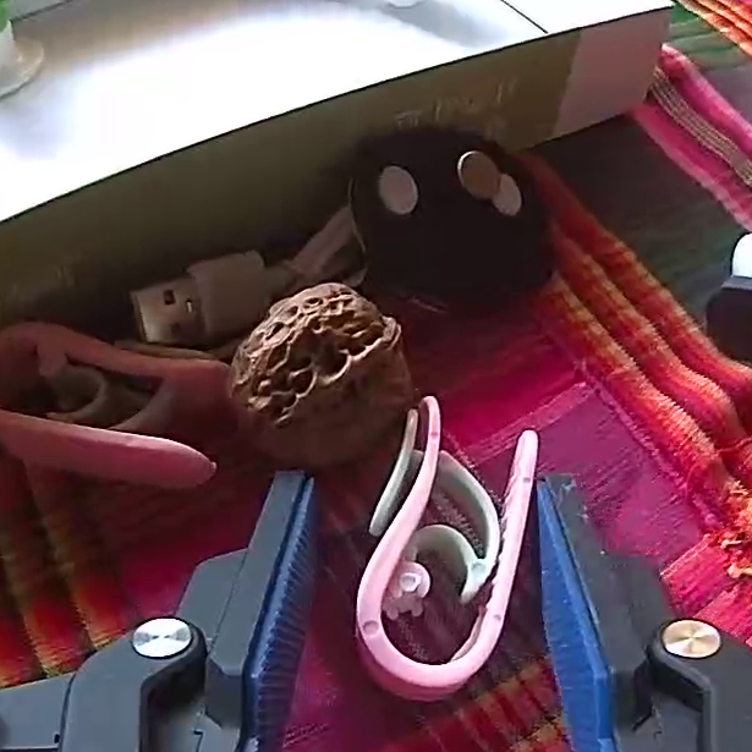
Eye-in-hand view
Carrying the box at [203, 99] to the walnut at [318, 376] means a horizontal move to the right in the frame.
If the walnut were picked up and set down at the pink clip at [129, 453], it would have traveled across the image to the left.
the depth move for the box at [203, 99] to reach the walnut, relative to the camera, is closer
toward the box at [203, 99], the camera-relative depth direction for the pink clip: farther
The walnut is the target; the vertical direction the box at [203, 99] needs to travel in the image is down.
